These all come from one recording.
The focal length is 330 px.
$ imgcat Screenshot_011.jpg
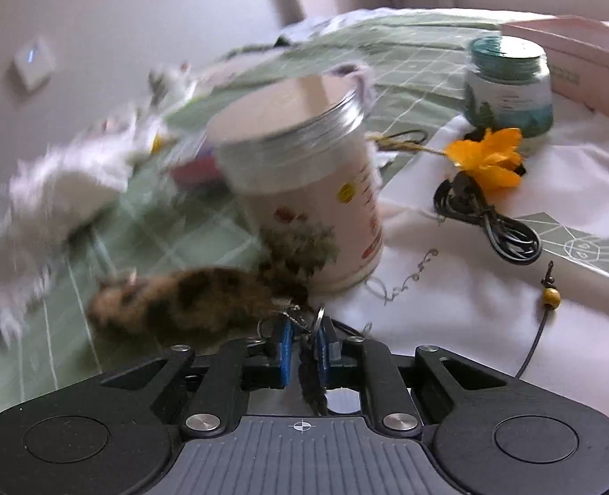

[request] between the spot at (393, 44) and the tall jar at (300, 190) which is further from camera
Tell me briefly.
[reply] Probably the spot at (393, 44).
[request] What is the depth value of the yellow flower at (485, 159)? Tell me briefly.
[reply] About 0.168 m.
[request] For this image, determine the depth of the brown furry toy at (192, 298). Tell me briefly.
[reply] I'd estimate 0.172 m.
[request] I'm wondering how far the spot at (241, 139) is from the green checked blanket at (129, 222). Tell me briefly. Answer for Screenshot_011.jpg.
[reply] It comes to 0.242 m.
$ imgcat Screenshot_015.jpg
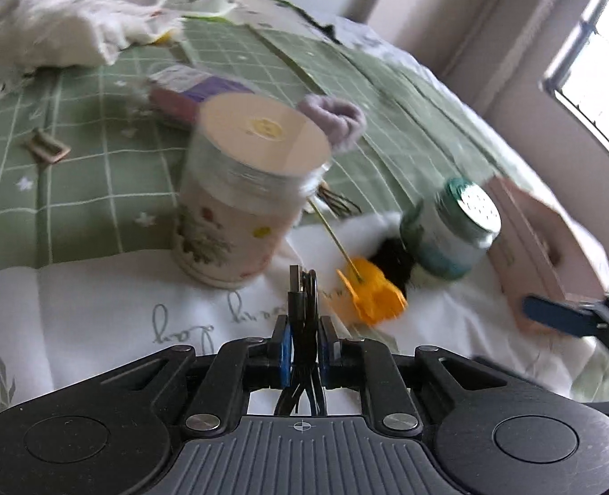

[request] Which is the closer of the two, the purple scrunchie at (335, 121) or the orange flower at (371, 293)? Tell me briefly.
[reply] The orange flower is in front.
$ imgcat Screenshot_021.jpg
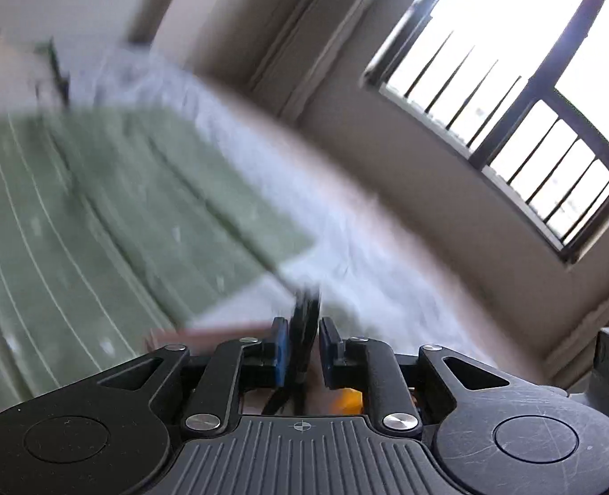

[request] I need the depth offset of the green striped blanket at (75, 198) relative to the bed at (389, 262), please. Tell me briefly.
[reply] Looks like -0.364 m.
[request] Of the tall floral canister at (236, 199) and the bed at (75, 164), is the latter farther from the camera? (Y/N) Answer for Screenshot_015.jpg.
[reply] Y
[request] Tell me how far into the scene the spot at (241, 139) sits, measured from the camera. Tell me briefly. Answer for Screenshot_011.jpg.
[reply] About 0.127 m.
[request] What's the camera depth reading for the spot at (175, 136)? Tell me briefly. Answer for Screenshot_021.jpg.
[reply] The camera is 0.646 m from the spot at (175, 136).
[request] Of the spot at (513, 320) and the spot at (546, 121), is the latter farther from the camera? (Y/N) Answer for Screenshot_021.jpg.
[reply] N
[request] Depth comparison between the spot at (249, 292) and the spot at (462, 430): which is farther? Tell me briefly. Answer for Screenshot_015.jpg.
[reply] I'd go with the spot at (249, 292).
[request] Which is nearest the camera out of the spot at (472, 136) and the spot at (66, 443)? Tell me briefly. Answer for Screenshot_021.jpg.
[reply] Should be the spot at (66, 443).
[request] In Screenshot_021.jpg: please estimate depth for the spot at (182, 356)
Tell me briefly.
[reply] 0.083 m, roughly.
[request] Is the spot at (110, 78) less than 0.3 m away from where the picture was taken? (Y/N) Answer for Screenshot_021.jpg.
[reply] N
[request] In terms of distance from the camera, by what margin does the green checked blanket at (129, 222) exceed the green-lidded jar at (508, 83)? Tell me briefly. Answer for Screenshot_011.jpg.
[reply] It's 0.120 m deeper.
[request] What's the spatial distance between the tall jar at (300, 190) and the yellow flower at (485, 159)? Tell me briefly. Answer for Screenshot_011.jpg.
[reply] The distance is about 0.114 m.
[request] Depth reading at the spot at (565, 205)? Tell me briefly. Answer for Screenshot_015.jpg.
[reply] Around 1.302 m.
